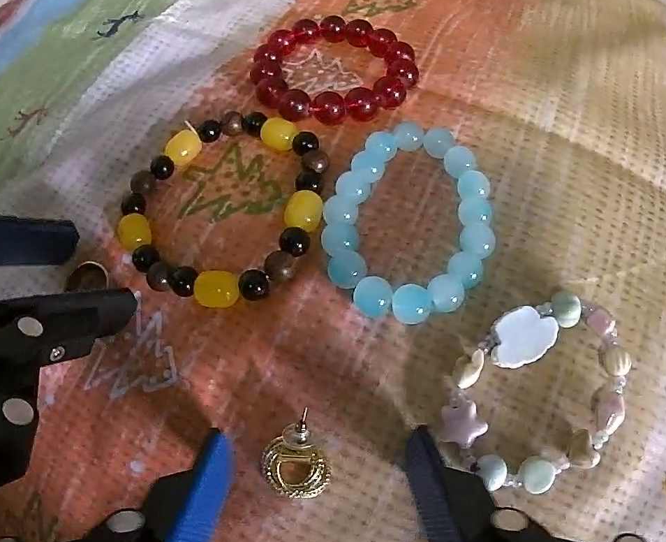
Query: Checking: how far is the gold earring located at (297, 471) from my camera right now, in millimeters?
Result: 110 mm
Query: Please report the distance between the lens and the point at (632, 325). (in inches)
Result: 4.7 in
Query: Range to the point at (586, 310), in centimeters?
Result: 12.1 cm
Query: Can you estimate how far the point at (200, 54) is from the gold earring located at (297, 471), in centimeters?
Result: 18.7 cm
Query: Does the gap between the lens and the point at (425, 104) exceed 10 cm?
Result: yes
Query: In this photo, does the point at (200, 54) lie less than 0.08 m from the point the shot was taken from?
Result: no
